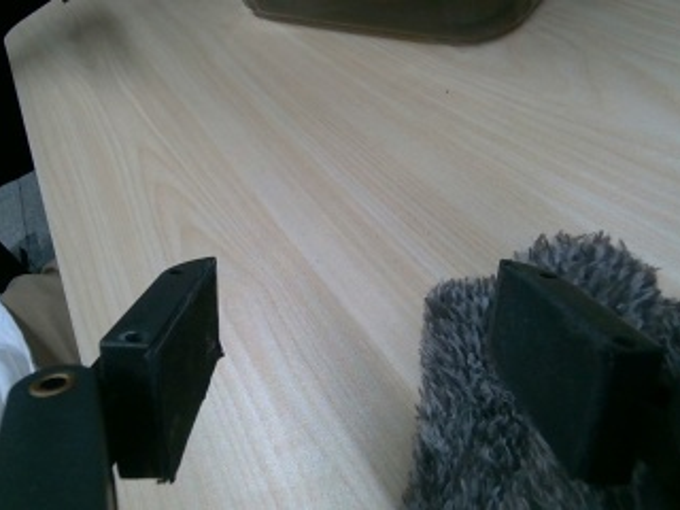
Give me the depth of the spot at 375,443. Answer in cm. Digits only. 14.3
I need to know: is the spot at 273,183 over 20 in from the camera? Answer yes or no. No.
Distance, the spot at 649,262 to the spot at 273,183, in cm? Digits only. 15.0
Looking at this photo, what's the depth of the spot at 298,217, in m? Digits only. 0.202
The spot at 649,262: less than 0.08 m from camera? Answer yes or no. No.
